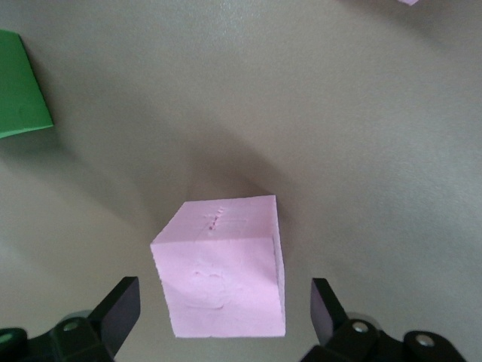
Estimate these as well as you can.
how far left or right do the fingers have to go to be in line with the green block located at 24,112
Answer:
left: 126 mm
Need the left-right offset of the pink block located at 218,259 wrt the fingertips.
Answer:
left: 2 mm
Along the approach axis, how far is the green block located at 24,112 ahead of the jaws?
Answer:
25 mm
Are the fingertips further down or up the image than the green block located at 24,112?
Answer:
down
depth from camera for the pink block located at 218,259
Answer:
146 mm
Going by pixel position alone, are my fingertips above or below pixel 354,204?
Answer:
below
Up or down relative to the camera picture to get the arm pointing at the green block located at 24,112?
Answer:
up
